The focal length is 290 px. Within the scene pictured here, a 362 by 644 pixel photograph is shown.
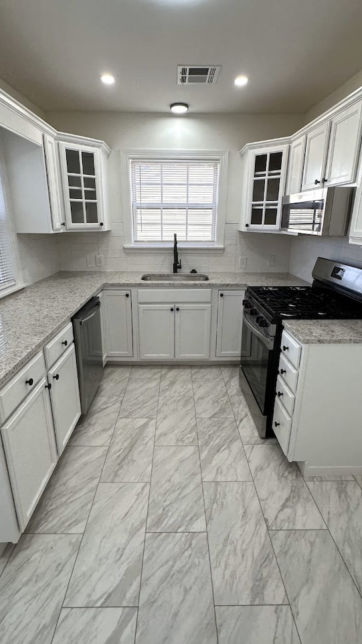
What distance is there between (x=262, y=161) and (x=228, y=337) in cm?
182

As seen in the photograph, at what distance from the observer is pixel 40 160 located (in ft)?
7.69

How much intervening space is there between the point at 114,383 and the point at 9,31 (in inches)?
107

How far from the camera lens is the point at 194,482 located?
185 cm

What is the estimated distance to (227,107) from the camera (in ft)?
9.41

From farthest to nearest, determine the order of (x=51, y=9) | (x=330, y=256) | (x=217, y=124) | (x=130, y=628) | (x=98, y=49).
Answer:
1. (x=217, y=124)
2. (x=330, y=256)
3. (x=98, y=49)
4. (x=51, y=9)
5. (x=130, y=628)

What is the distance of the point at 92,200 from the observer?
2.98m

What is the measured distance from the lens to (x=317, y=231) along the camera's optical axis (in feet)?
6.67

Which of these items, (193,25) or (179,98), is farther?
(179,98)

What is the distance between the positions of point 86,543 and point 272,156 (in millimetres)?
3327

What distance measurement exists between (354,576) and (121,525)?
44.3 inches

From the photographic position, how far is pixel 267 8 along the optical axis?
1535mm

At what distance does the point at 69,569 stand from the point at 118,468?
0.59 meters

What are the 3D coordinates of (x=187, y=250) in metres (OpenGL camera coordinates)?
(0.08, 0.85, -3.43)

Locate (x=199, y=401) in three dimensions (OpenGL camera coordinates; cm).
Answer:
(17, -70, -263)

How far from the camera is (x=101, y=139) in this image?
3.11m

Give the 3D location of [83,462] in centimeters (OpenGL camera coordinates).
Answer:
(-65, -93, -198)

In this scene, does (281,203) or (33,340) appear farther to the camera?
(281,203)

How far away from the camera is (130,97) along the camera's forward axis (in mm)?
2638

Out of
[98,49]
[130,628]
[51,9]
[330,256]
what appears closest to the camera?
[130,628]

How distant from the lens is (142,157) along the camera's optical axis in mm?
3146

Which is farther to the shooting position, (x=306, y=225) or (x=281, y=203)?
(x=281, y=203)

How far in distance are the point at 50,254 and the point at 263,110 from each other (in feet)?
8.96
